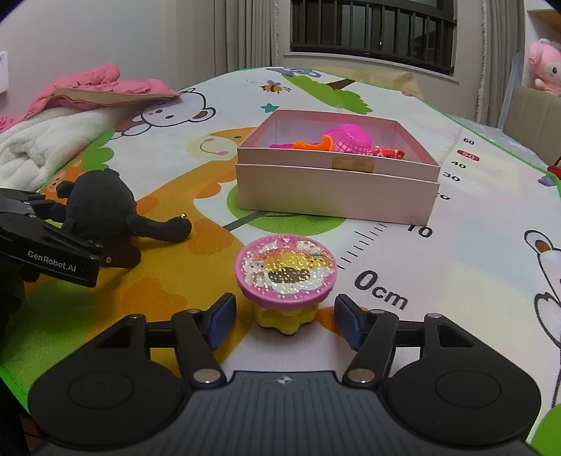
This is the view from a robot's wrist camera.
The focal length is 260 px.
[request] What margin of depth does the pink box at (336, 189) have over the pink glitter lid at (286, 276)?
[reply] 117 mm.
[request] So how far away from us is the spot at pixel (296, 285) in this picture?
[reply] 116 mm.
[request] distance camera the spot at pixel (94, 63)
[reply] 730 mm.
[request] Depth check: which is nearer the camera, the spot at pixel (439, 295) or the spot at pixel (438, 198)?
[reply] The spot at pixel (439, 295).
